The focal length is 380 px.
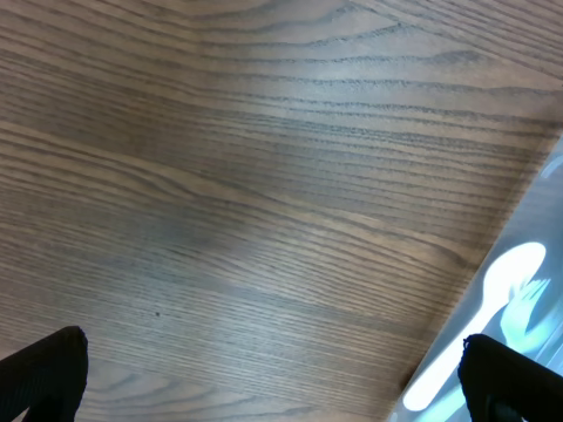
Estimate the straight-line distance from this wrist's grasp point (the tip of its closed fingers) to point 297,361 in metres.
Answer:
0.213

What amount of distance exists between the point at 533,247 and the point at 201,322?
240mm

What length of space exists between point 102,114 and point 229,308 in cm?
15.3

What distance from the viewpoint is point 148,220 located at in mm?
248

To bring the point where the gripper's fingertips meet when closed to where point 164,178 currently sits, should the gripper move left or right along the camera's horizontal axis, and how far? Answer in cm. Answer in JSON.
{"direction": "left", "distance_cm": 7.2}

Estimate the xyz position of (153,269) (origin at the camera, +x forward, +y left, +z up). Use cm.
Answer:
(25.8, 8.8, -4.0)

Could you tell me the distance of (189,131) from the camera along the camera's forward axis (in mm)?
233

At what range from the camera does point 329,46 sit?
225 millimetres

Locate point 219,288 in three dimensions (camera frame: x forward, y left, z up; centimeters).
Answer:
(26.7, 4.3, -5.5)

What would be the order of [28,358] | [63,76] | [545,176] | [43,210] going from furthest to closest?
[545,176]
[43,210]
[63,76]
[28,358]

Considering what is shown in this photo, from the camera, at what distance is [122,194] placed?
241 millimetres

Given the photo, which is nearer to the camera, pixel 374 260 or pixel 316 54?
pixel 316 54

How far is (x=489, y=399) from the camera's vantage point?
83 mm

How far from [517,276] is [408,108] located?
14.6 centimetres

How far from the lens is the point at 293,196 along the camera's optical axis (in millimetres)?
251

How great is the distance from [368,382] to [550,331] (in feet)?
0.482

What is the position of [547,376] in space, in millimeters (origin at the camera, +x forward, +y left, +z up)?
(70, -49, -31)

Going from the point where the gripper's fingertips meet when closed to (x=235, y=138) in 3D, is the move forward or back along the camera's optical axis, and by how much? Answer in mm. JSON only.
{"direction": "forward", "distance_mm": 141}

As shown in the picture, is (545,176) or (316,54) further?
(545,176)

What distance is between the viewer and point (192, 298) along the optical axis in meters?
0.268

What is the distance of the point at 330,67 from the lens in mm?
229

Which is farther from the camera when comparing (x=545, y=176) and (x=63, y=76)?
(x=545, y=176)

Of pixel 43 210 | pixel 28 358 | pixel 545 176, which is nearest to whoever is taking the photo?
pixel 28 358

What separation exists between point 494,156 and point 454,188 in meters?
0.033

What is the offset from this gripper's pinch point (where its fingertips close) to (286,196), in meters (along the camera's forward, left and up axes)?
(0.156, -0.005, 0.044)

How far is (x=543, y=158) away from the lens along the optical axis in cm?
25.8

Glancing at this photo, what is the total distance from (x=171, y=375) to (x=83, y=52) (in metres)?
0.229
